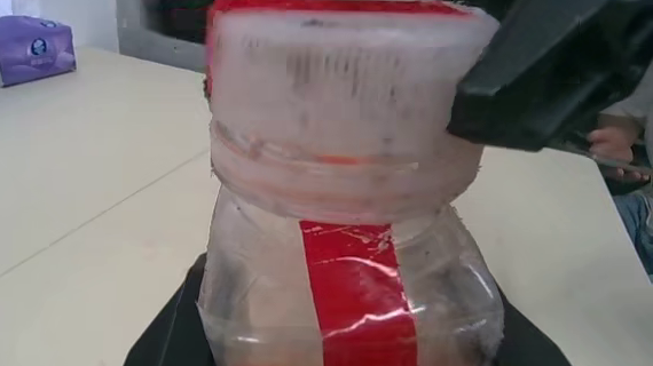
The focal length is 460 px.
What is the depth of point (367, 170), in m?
0.057
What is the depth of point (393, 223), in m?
0.060
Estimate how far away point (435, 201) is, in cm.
6.1
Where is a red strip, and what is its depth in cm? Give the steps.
Location: (367, 320)
Edge pixels: (323, 357), (416, 346)
Apparent span = √((416 - 323)² + (357 - 346)²) = 94 px
Real span ≈ 1.1 cm
Depth = focal length · real span / apparent span = 460 · 1.1 / 94 = 5.4 cm
